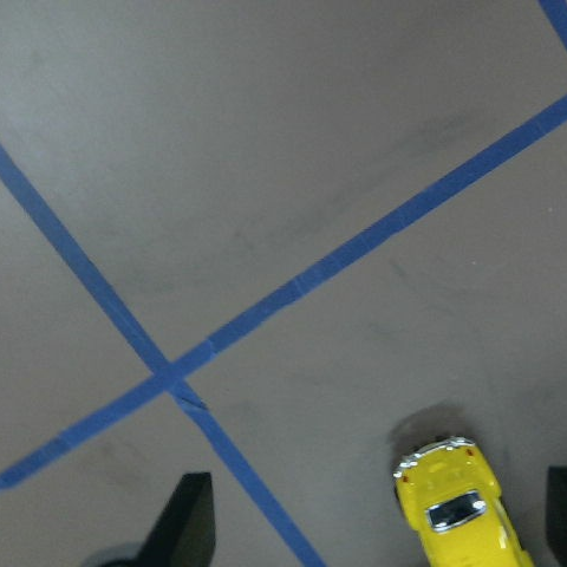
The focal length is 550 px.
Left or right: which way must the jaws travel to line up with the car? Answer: Right.
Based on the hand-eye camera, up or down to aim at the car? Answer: Down.
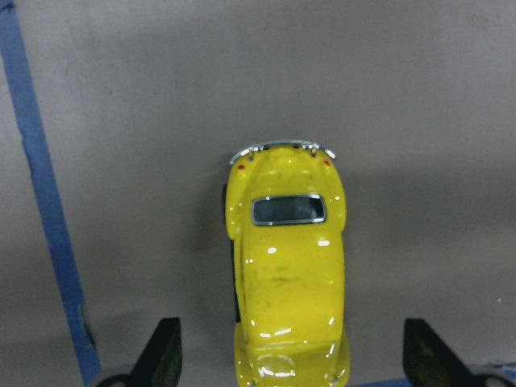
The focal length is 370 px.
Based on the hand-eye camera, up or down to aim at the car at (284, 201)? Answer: Up.
